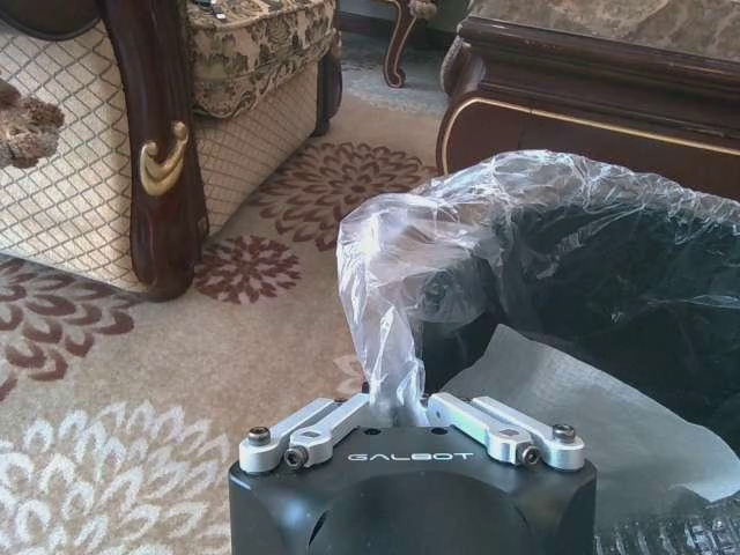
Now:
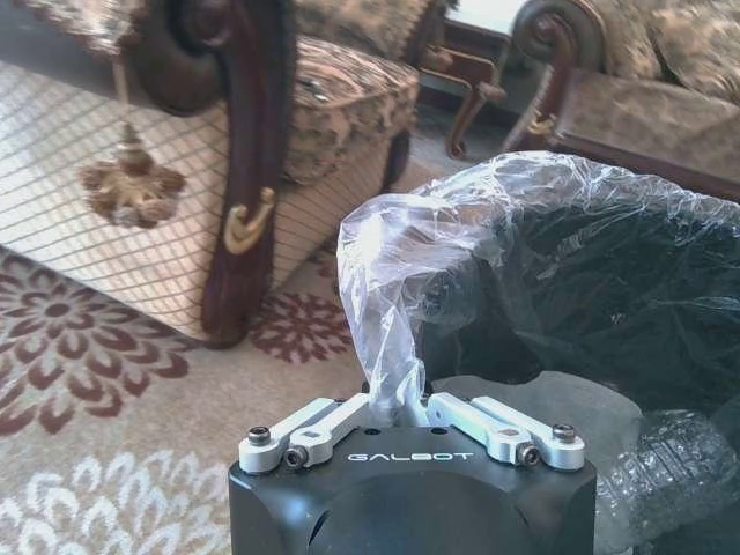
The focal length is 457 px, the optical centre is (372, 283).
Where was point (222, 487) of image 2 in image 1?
[181, 427]
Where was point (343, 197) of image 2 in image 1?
[274, 132]
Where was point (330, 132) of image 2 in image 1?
[238, 56]
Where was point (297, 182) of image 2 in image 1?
[214, 115]
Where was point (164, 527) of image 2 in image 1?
[126, 472]
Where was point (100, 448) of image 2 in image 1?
[48, 410]
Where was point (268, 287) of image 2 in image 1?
[206, 232]
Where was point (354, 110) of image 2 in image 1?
[261, 29]
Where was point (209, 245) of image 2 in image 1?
[125, 189]
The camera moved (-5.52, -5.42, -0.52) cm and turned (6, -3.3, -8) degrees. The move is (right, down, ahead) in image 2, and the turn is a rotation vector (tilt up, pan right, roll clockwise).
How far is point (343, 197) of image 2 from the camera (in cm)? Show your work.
Same point in image 1: (274, 132)
Lens distortion: small
With the camera's turn undone = (274, 132) rotated by (-6, 3.3, 8) degrees = (321, 175)
Shift in x = 321 - 343 = -22 px
Pixels from centre = 321 - 372 = -51 px
Depth = (focal length * move right - pixels from centre * move ahead) / shift = (457 * (-5.52) - (-51) * (-0.52)) / (-22) = (-2522.64 - 26.52) / (-22) = -2549.16 / (-22) = 115.9 cm
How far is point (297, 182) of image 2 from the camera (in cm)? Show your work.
Same point in image 1: (214, 115)
Lens distortion: small
With the camera's turn undone = (214, 115) rotated by (-6, 3.3, 8) degrees = (268, 152)
Shift in y = 152 - 182 = -30 px
Pixels from centre = 152 - 283 = -131 px
Depth = (focal length * move down - pixels from centre * move ahead) / shift = (457 * (-5.42) - (-131) * (-0.52)) / (-30) = (-2476.94 - 68.12) / (-30) = -2545.06 / (-30) = 84.8 cm
